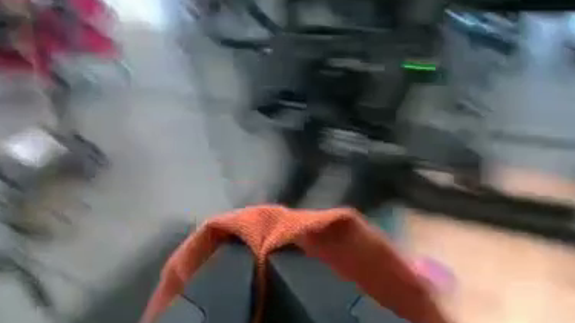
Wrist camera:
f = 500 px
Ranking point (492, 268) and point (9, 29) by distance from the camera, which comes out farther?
Point (9, 29) is further.

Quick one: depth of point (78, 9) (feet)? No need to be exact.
About 10 feet from the camera.

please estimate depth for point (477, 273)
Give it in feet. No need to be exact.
Close to 2 feet.

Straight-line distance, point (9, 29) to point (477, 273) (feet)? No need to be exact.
Approximately 9 feet.

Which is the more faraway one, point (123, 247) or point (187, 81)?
It would be point (187, 81).

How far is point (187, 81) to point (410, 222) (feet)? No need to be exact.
11 feet

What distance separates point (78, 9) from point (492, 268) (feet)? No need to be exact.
Roughly 10 feet in a straight line.

